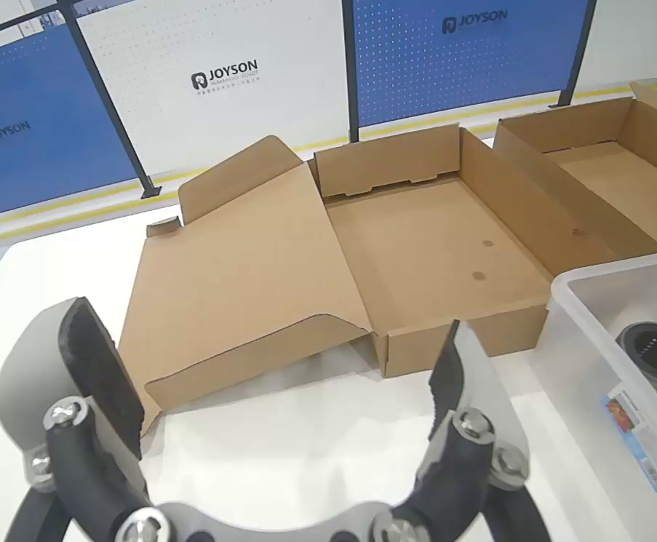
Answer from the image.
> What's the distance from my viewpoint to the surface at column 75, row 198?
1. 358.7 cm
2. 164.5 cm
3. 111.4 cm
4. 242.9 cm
4
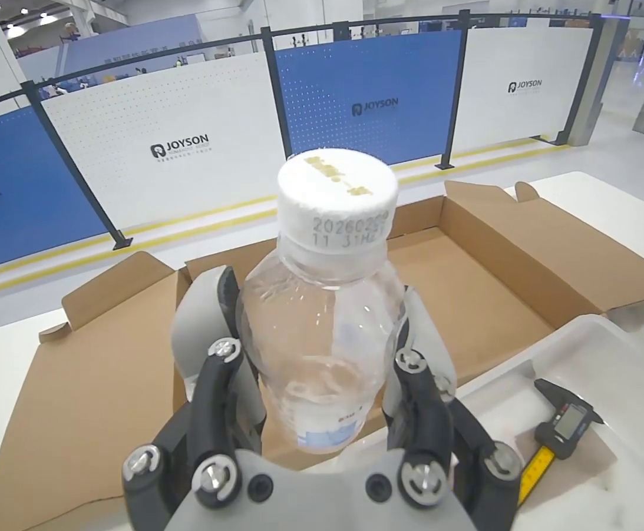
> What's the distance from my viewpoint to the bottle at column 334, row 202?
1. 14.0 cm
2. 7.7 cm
2
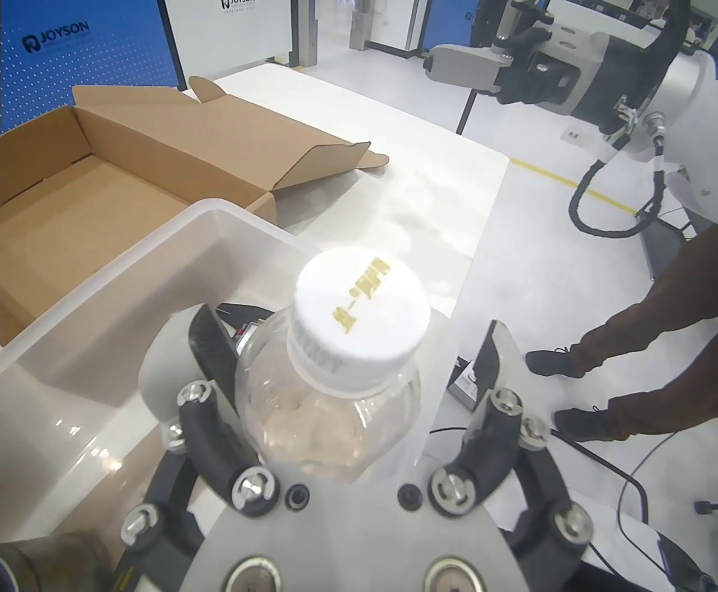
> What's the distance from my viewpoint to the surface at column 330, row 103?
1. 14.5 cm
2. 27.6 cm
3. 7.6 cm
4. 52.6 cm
4
